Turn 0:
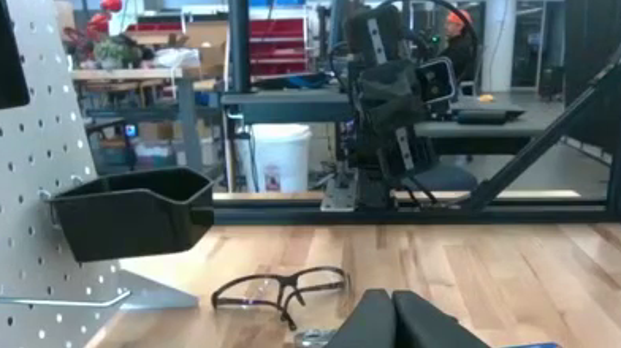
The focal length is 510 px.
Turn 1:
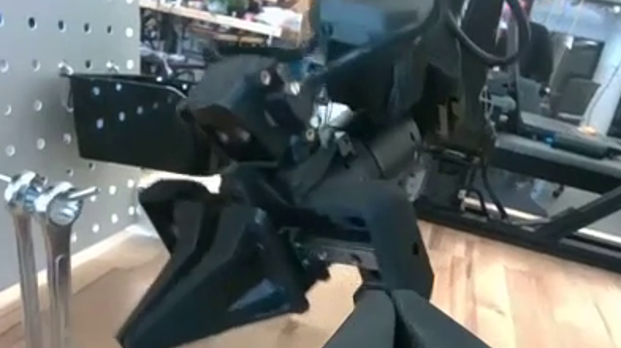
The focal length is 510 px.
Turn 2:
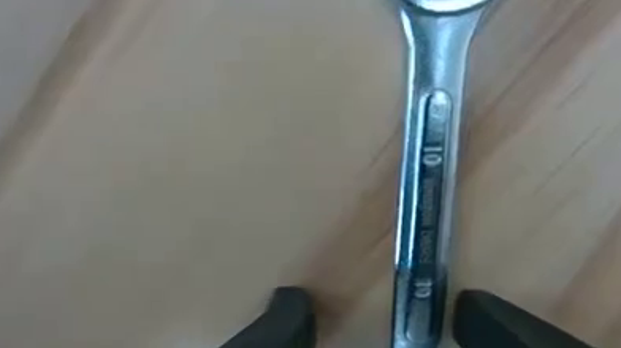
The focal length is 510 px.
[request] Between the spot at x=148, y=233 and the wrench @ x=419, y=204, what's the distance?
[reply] Approximately 5.0 centimetres.
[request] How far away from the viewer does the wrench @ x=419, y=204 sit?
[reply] Approximately 9.1 centimetres.
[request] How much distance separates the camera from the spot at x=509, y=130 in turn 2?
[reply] Approximately 9.0 centimetres.
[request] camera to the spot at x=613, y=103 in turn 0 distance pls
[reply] Approximately 70.4 centimetres.
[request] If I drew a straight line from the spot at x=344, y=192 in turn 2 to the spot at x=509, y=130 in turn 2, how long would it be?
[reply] Approximately 3.1 centimetres.
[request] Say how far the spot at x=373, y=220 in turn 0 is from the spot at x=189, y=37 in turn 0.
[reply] Approximately 277.5 centimetres.
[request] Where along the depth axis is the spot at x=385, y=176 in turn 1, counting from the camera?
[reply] Approximately 28.7 centimetres.
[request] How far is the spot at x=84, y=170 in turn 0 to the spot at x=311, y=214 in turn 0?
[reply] Approximately 35.3 centimetres.
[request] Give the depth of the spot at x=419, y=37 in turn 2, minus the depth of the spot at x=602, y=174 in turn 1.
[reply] -92.5 centimetres.
